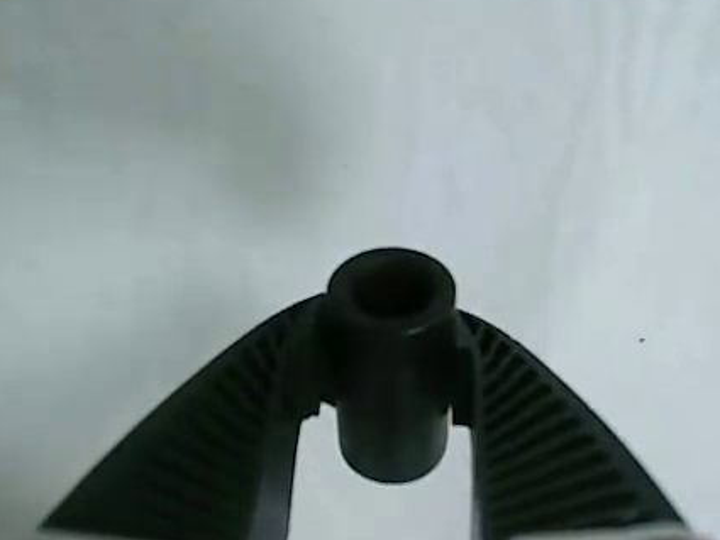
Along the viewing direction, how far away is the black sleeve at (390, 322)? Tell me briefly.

Maybe 116 millimeters.

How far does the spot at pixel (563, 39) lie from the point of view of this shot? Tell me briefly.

Roughly 158 millimeters from the viewpoint.

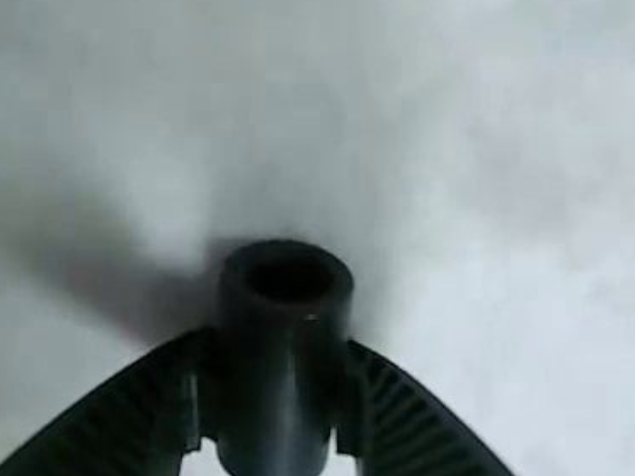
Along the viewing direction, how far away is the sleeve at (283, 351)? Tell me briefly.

Maybe 120 millimeters.

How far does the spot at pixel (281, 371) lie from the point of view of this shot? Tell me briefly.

Roughly 121 millimeters from the viewpoint.

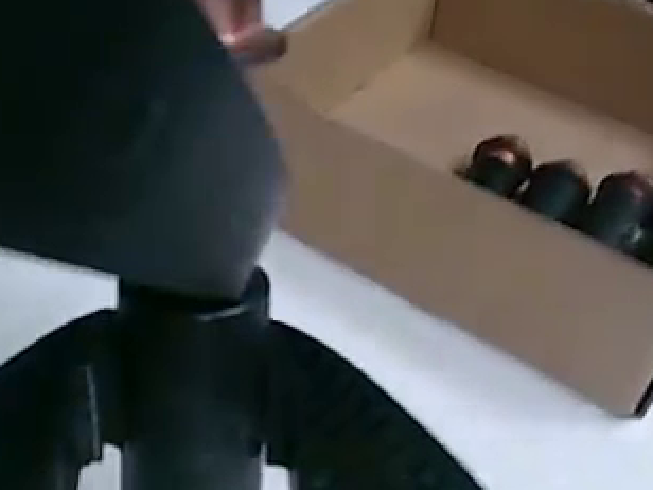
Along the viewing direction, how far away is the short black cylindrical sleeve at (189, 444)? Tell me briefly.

Maybe 131 millimeters.

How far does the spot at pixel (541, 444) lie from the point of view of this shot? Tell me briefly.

Roughly 276 millimeters from the viewpoint.

